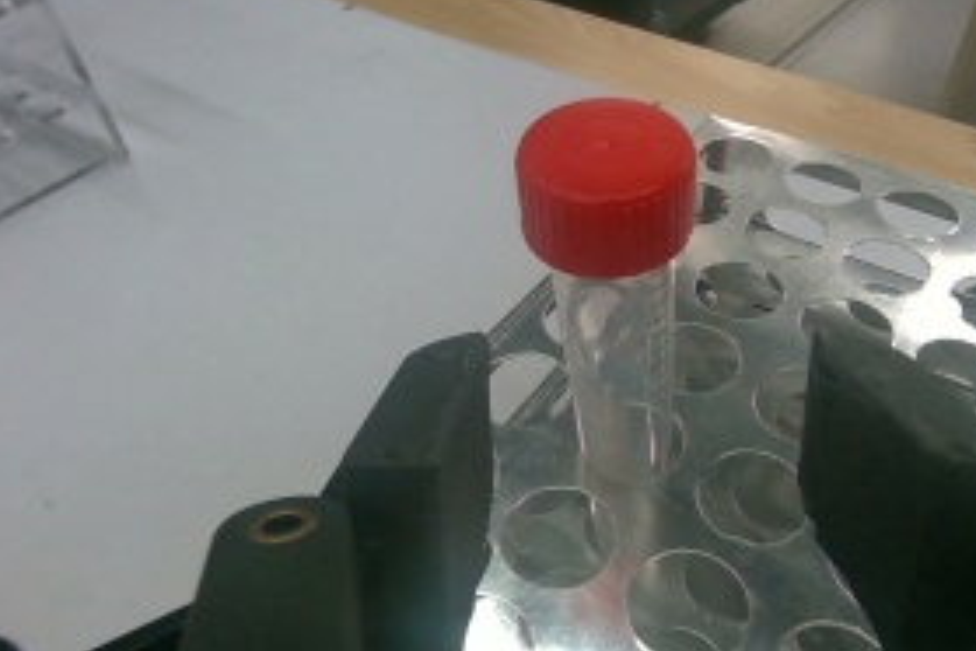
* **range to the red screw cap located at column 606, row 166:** 8.4 cm
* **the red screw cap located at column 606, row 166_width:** 2.0 cm
